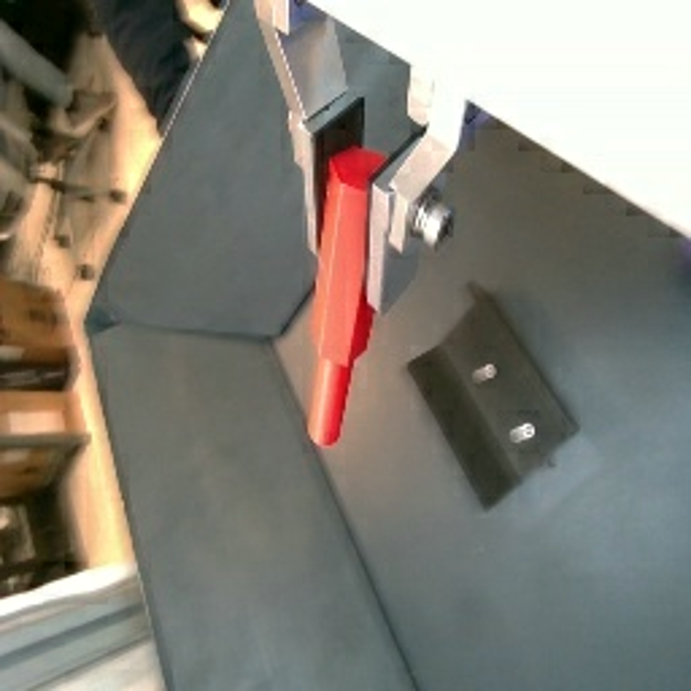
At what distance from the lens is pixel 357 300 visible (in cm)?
14.5

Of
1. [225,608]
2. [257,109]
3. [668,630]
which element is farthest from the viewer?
[257,109]

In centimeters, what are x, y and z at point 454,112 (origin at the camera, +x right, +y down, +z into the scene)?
(2.6, -3.8, 9.2)

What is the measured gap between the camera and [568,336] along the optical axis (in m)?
0.353

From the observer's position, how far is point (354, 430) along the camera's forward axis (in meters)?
0.464

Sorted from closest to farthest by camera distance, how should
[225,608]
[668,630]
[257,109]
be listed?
[668,630] < [225,608] < [257,109]

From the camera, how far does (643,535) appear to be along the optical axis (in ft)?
1.027

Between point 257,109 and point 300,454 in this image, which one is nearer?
point 257,109

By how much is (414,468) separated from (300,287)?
8.18 inches

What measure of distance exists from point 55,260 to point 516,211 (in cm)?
281.9

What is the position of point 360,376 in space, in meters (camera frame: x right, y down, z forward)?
(0.025, 0.026, 0.466)

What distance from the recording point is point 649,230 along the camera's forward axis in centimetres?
32.7

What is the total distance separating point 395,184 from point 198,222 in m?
0.430

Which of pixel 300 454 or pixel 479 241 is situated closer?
pixel 479 241

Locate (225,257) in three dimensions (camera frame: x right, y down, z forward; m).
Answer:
(-0.134, -0.078, 0.503)

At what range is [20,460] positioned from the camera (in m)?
2.069

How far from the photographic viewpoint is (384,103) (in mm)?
434

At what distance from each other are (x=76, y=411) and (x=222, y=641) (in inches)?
90.60

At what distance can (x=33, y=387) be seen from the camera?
2.288 meters

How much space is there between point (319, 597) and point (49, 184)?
9.065ft

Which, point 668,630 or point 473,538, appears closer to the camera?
point 668,630

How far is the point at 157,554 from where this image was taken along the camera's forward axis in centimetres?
42.9

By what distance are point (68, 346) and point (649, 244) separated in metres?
2.669
